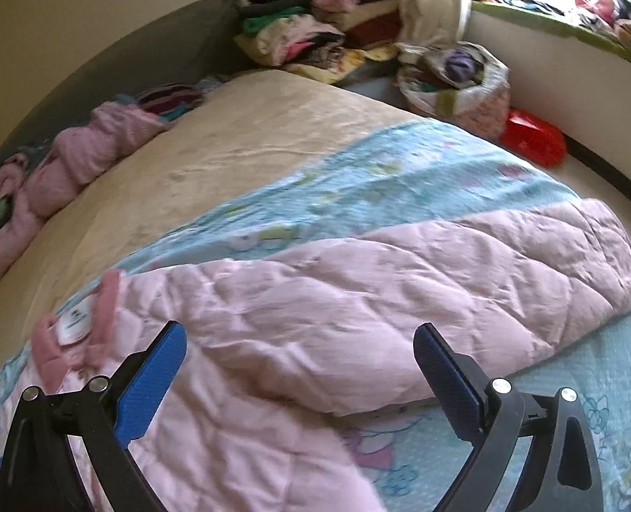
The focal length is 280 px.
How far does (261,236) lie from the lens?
0.36 metres

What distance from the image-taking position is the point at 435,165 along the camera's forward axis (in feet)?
1.14

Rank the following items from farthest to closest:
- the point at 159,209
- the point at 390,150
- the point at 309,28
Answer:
the point at 309,28
the point at 159,209
the point at 390,150

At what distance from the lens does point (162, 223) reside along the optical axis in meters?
0.47

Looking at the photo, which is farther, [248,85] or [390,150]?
[248,85]

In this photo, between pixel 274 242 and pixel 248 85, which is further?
pixel 248 85

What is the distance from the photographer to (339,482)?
14.1 cm

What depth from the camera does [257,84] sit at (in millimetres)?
996

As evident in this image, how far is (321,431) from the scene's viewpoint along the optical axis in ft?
0.58

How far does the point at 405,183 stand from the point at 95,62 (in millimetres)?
1971

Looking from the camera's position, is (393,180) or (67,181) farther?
(67,181)

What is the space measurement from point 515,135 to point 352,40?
0.92 m

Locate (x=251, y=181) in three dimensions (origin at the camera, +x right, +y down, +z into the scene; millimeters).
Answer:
(-112, -130, 474)

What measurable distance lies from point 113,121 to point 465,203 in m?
1.20

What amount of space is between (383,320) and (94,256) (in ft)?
1.95

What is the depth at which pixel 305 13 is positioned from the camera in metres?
1.02

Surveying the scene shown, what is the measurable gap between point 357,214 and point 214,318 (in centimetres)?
20.3

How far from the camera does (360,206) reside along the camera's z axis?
34.6 cm

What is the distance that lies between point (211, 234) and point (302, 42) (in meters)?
1.21

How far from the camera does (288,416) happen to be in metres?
0.18

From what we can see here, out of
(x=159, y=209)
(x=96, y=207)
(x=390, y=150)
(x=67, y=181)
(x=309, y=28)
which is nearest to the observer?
(x=390, y=150)

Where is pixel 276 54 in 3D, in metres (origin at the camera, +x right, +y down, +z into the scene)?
(-0.176, -0.974, 1.094)

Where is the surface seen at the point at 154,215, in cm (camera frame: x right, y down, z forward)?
(-32.7, -8.1, 50.0)
